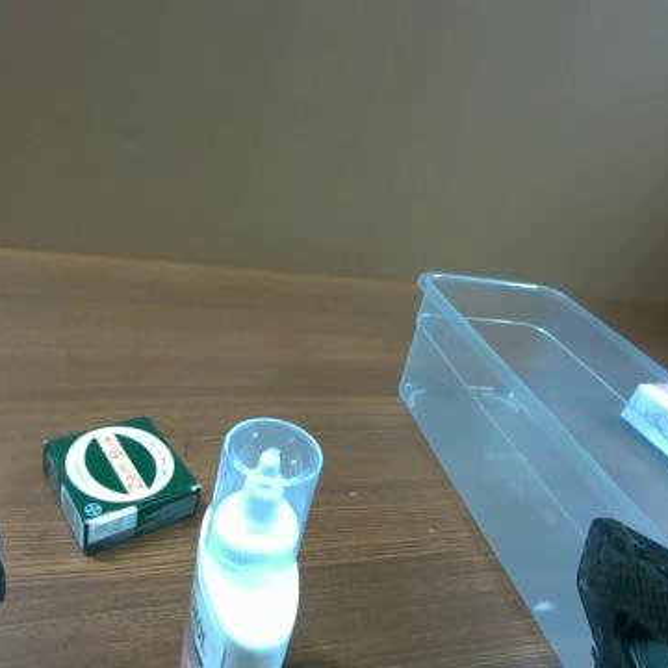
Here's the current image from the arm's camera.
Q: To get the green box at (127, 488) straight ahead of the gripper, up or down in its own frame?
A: Down
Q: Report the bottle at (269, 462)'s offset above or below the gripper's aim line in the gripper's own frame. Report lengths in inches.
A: Down: 1.6 inches
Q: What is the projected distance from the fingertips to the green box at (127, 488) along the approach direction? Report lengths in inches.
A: Around 6.7 inches
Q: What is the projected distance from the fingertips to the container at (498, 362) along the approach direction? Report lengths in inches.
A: Around 9.4 inches
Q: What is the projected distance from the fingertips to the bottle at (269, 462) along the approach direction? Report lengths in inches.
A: Around 2.8 inches
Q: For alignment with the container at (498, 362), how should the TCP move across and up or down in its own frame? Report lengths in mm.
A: Right: 120 millimetres, then down: 98 millimetres
